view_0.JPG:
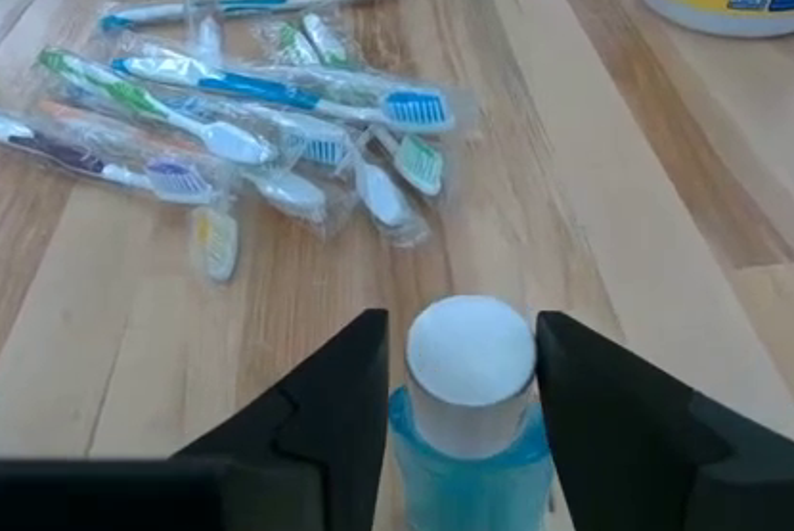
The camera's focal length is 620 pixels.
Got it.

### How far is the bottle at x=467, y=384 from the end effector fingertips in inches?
0.4 inches

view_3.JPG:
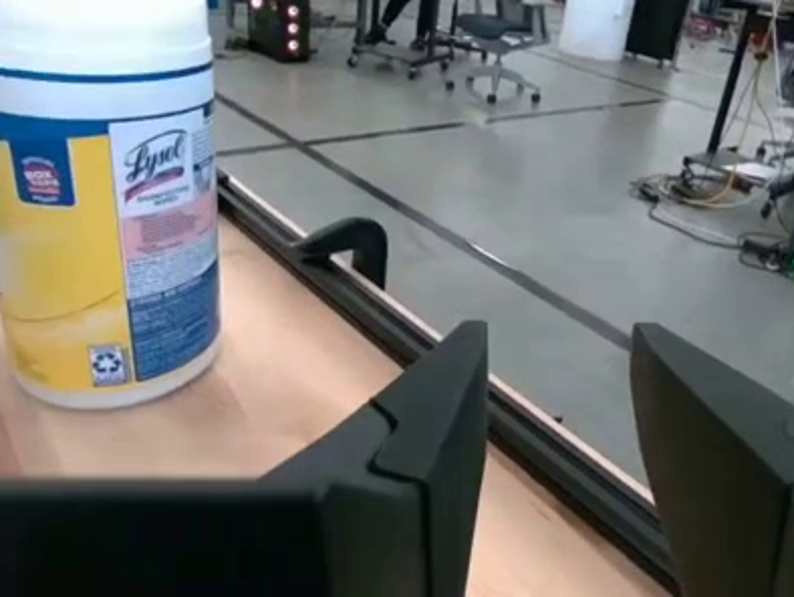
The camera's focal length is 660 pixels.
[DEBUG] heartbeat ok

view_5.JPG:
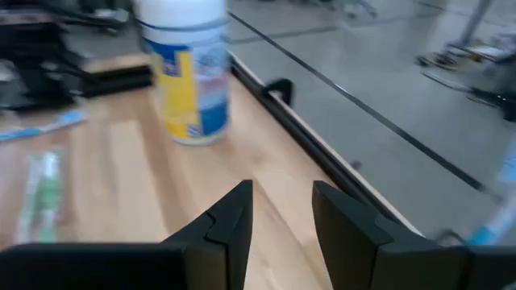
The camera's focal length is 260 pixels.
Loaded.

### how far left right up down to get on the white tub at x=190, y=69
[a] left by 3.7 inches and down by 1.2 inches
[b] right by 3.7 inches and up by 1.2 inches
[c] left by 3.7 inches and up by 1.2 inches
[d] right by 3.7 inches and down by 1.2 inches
c

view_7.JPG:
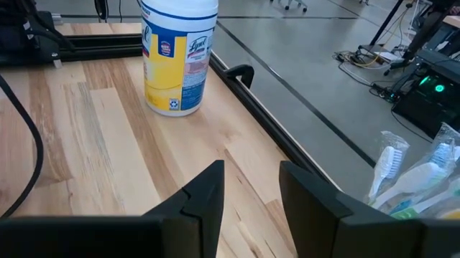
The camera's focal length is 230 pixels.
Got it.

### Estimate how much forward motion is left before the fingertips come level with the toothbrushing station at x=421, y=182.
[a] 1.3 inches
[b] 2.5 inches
b

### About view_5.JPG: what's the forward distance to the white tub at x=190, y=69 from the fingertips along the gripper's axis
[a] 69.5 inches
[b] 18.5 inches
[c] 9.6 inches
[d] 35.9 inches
c

